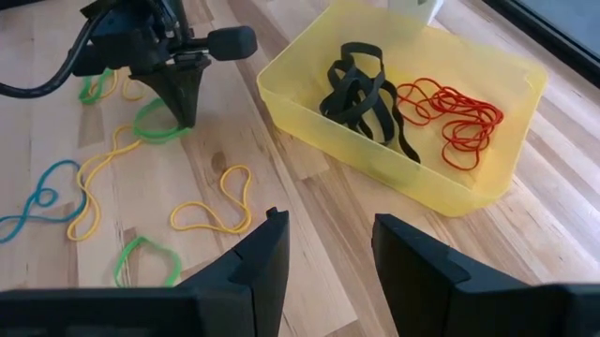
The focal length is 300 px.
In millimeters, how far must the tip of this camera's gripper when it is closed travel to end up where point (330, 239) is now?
196

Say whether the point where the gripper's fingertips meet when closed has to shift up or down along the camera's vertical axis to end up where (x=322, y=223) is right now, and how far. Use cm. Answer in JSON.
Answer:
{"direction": "down", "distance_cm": 3.6}

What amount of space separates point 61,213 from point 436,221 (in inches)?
15.19

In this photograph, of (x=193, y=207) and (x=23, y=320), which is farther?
(x=193, y=207)

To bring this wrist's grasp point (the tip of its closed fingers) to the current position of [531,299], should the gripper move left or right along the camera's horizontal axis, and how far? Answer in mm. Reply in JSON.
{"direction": "right", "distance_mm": 20}

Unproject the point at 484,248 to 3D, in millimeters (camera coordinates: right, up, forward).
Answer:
(172, -77, 292)

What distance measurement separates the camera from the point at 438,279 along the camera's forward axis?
0.06 m

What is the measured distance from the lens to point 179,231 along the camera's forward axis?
11.98 inches

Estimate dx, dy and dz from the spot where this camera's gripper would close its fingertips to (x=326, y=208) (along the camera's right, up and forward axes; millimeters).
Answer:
(11, -22, 205)

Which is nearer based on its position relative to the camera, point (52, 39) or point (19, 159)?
point (19, 159)

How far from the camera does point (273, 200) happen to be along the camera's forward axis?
0.32 metres

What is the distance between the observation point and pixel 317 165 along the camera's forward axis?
0.34 metres

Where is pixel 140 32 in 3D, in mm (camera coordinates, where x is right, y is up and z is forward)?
(-142, 117, 260)

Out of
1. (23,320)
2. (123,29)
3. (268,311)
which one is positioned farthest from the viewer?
(123,29)

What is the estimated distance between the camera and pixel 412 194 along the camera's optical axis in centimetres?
31.0

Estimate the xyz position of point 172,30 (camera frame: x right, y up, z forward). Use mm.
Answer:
(-121, 126, 275)

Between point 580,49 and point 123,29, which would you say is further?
point 580,49

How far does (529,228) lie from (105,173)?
0.45 meters

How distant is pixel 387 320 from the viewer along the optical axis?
260mm

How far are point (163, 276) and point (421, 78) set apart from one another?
14.86 inches

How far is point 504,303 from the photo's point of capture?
45 mm

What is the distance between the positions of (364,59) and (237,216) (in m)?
0.27

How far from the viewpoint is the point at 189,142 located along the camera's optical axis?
360 mm

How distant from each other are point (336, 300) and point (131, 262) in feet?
0.64

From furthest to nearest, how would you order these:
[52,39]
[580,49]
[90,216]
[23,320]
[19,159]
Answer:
[52,39] → [580,49] → [19,159] → [90,216] → [23,320]

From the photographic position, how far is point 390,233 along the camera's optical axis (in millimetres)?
86

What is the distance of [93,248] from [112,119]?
0.545ft
